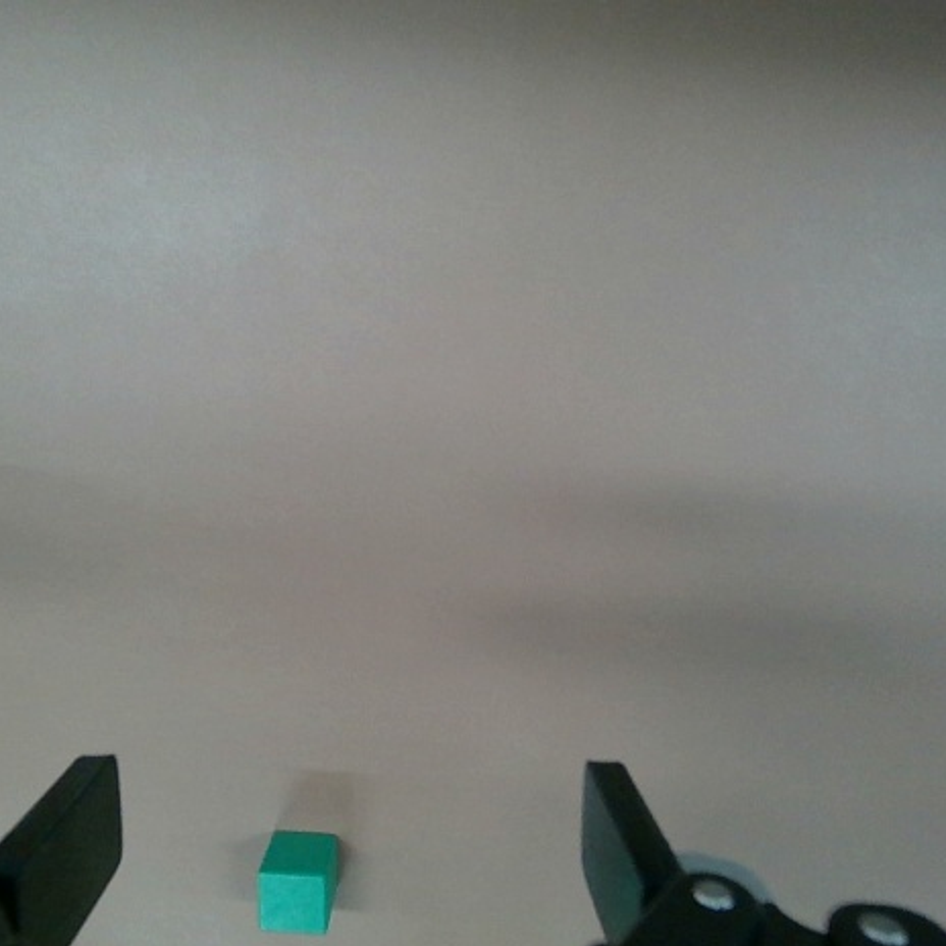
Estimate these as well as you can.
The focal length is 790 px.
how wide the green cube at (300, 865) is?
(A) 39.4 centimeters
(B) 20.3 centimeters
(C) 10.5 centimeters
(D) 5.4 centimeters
(D)
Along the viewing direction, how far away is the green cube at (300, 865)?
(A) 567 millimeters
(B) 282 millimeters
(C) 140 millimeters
(A)
